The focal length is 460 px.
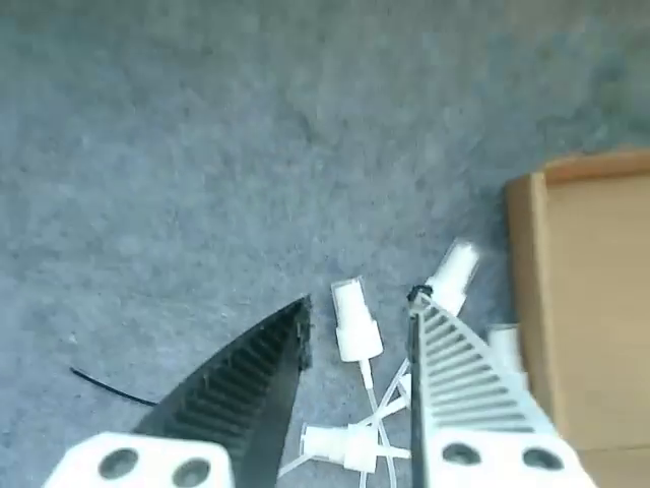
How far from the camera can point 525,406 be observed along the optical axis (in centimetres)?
8.6

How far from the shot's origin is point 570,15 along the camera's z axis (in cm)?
23.8

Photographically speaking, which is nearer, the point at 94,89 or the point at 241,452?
the point at 241,452

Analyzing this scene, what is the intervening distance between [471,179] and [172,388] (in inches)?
7.94

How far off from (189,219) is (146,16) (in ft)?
0.37

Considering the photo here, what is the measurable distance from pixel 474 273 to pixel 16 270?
25.7cm

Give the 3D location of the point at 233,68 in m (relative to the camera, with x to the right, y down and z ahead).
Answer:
(-0.050, -0.094, 0.249)

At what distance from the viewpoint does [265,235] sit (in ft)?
0.83

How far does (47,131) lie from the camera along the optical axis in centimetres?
25.7

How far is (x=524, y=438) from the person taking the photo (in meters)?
0.08

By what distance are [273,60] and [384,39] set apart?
0.06m

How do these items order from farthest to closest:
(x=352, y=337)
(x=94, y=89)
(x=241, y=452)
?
(x=94, y=89) → (x=352, y=337) → (x=241, y=452)

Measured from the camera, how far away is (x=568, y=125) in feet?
0.79

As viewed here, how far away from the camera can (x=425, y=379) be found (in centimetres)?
9.9

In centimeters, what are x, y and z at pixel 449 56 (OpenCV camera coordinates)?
(6.6, -9.8, 24.2)

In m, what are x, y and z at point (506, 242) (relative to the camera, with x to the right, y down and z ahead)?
(0.097, 0.000, 0.246)

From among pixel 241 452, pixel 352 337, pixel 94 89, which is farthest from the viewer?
pixel 94 89

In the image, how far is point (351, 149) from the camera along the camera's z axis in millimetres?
248

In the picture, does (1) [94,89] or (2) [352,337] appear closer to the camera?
(2) [352,337]

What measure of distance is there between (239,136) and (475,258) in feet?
0.47

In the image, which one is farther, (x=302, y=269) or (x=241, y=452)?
(x=302, y=269)

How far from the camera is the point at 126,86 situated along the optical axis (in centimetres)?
25.3

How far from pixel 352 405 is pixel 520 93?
0.621 feet
